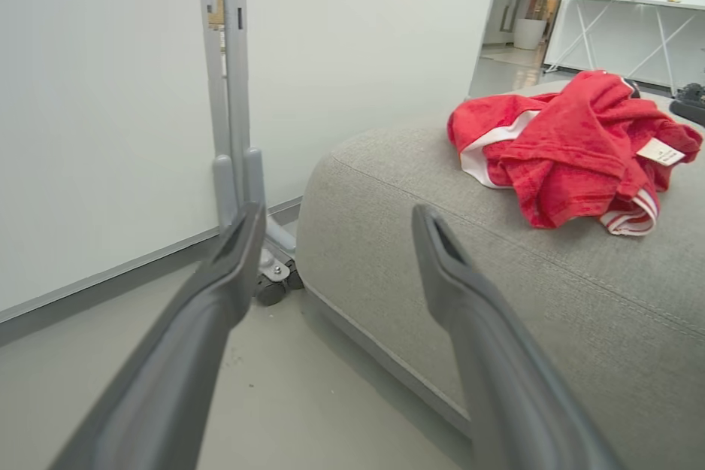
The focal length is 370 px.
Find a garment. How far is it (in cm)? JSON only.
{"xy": [549, 145], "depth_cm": 34.7}
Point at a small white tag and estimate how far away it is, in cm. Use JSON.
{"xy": [656, 151], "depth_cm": 34.1}
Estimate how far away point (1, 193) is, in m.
0.49
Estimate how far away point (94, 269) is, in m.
0.63
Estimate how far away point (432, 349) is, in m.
0.43
